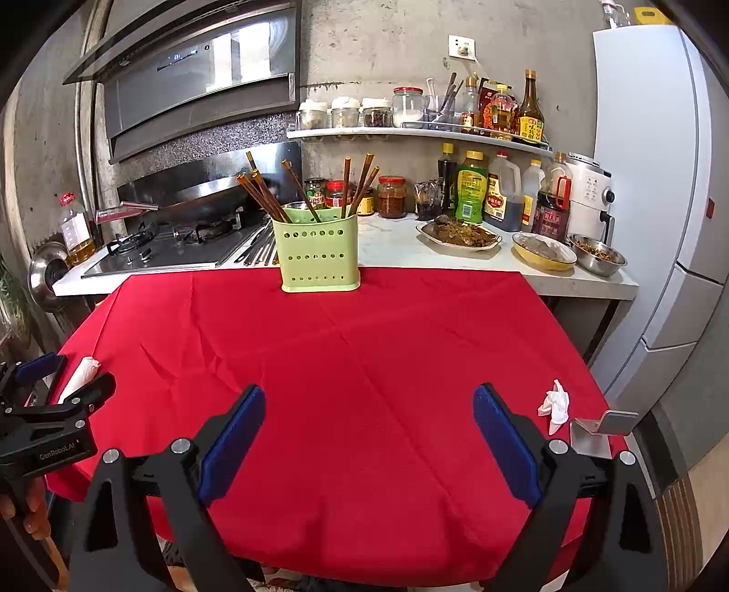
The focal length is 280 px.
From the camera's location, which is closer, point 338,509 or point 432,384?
point 338,509

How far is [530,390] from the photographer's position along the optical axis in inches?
11.93

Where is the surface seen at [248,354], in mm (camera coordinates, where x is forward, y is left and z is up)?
(360, 165, -60)

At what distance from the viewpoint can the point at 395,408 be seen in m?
0.295

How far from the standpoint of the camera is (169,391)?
29.5cm

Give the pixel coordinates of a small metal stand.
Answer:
(602, 431)

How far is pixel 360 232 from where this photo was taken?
2.481 feet

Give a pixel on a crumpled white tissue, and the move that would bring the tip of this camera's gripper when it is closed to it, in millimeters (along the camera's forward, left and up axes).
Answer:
(556,405), offset (121, -211, -70)

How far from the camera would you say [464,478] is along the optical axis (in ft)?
0.728

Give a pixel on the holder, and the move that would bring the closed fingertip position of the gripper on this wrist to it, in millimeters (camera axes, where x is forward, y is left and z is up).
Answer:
(319, 253), offset (323, 81, 132)

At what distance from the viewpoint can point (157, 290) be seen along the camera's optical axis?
50.8cm

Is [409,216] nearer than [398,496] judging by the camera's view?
No

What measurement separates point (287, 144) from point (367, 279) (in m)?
0.622

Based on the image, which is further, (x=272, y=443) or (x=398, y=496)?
(x=272, y=443)

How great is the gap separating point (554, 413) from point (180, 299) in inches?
25.31

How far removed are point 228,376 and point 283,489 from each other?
172 mm

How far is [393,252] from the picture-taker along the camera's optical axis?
25.19 inches

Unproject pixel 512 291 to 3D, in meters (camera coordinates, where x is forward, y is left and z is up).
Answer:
(0.490, -0.278, 0.038)

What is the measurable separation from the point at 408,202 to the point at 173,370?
2.770 ft

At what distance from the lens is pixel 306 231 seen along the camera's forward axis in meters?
0.428
